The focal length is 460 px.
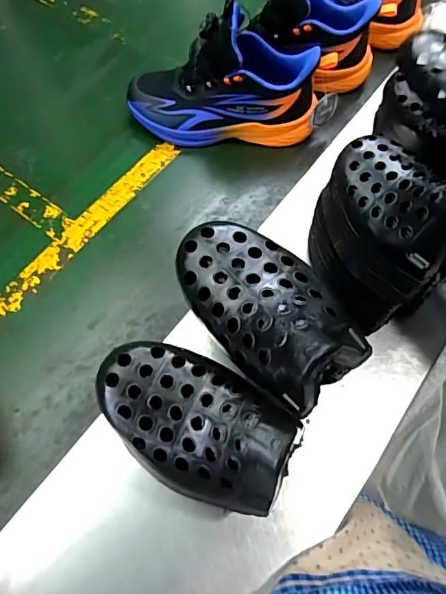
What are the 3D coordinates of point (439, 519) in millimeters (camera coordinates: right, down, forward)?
(316, 325, 677)

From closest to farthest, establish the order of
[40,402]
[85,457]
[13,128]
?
1. [85,457]
2. [40,402]
3. [13,128]

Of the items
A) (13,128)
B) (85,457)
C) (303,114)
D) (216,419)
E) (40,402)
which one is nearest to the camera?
(216,419)

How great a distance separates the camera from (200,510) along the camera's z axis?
0.423m

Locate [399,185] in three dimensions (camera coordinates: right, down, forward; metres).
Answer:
(0.145, -0.092, 0.377)

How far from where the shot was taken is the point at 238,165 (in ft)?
2.039

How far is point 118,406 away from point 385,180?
0.912 feet

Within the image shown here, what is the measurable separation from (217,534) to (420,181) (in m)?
0.349

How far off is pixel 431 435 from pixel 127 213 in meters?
0.572

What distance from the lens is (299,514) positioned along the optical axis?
16.32 inches

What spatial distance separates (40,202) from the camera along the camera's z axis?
0.589 m

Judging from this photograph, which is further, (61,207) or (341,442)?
(61,207)

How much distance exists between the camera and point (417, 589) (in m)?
0.368

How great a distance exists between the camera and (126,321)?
52.0cm

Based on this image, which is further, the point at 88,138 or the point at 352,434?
the point at 88,138

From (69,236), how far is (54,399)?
0.197m

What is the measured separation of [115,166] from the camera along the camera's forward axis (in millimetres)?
609

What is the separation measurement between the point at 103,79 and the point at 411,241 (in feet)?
1.787

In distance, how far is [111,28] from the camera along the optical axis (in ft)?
2.413

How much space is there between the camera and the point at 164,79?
60.1 centimetres

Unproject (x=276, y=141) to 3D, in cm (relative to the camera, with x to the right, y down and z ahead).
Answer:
(7.0, -20.4, 60.2)

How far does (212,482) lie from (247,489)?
2.4cm

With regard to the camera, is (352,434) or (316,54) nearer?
(352,434)
